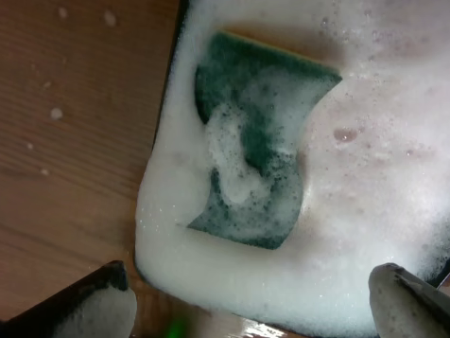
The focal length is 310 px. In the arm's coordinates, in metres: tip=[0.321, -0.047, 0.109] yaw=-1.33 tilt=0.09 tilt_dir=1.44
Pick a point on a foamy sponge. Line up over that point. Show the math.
Foamy sponge: at (262, 85)
Going straight down, the gripper lands at: (264, 170)
Gap right in the picture ≈ -0.002 m
Gap up in the picture ≈ 0.046 m
Picture right, in the arm's axes = (cos(yaw), sin(yaw)) = (cos(-1.33), sin(-1.33)) = (0.238, -0.971)
Picture up, in the arm's axes = (-sin(yaw), cos(yaw)) = (0.971, 0.238)
Move = gap right × picture right + gap up × picture up = -0.002 × (0.238, -0.971) + 0.046 × (0.971, 0.238) = (0.044, 0.013) m
New position = tip + move = (0.321, -0.047) + (0.044, 0.013) = (0.365, -0.034) m
Length of the move = √(0.044² + 0.013²) = 0.046 m
Lined up to begin with (within 0.02 m)? 0.046 ≥ 0.02, so no
